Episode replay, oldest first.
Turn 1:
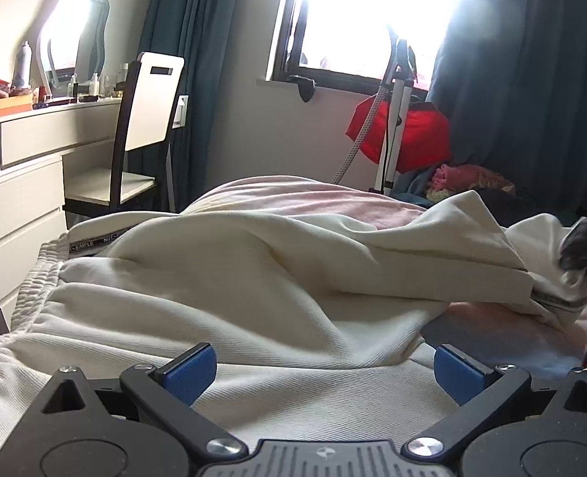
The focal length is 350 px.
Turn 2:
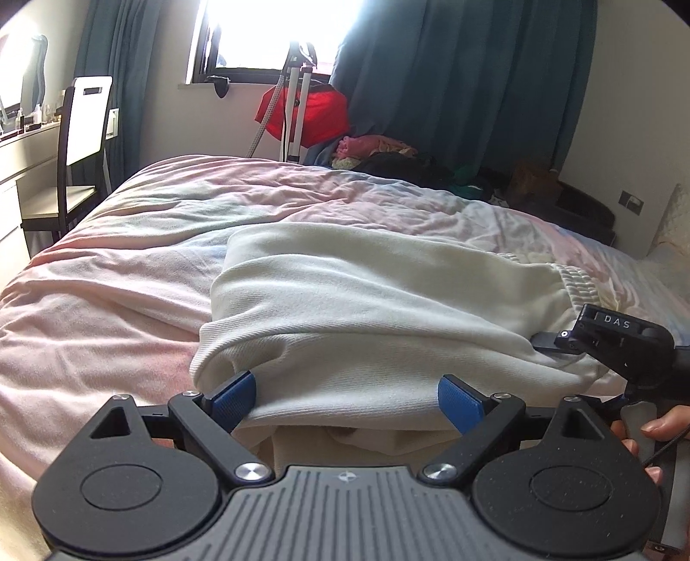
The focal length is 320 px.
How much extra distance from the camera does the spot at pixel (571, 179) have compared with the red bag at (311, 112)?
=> 452 mm.
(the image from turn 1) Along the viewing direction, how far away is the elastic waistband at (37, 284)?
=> 243 mm.
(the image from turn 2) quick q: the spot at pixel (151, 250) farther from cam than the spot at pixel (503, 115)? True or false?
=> False.
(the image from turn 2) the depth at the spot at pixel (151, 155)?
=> 1484 mm.
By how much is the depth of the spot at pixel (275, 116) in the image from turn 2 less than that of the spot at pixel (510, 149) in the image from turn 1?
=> 211 mm.
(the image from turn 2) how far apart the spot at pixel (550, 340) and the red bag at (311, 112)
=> 1340 mm.
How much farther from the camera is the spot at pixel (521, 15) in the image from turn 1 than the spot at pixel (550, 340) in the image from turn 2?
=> 886 mm.
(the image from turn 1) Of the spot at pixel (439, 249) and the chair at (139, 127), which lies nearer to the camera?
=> The spot at pixel (439, 249).
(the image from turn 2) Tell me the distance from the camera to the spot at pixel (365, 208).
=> 577 mm.
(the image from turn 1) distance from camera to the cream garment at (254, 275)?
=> 275 mm.
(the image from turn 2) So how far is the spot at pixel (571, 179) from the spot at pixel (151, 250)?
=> 2324 mm.
